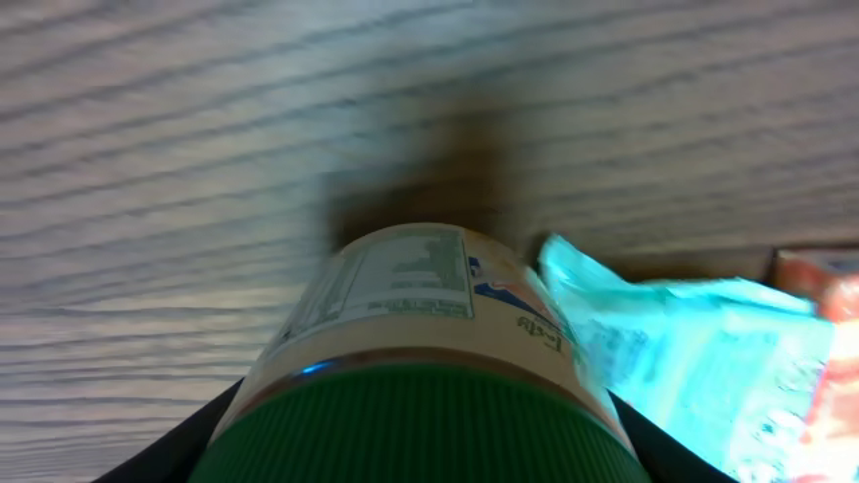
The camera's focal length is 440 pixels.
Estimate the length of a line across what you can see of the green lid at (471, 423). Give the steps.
Physical size ≈ 5.2 cm
Edge pixels: (234, 423), (601, 423)
Size in pixels = 601 − 234 = 367 px
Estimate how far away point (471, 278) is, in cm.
8.5
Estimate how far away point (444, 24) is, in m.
0.114
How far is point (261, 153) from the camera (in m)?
0.125
